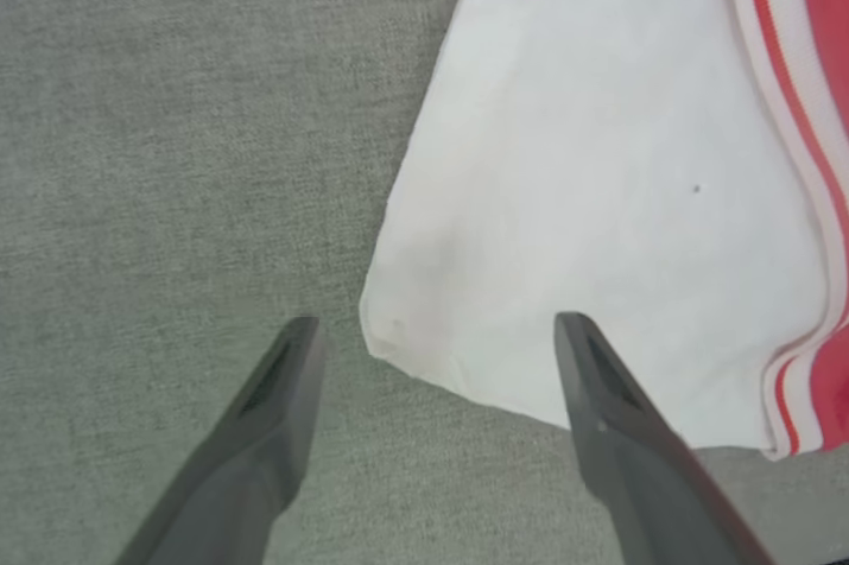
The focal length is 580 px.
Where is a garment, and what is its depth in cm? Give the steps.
Pixel: (597, 195)
Edge pixels: (433, 74), (797, 180)
Apparent size = √((797 − 433)² + (180 − 74)²) = 379 px
Physical size ≈ 10.7 cm
Distance = focal length × physical size ÷ apparent size = 580 × 10.7 ÷ 379 = 16.4 cm
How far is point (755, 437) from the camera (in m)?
0.174
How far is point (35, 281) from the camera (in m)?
0.142
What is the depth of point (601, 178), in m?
0.156
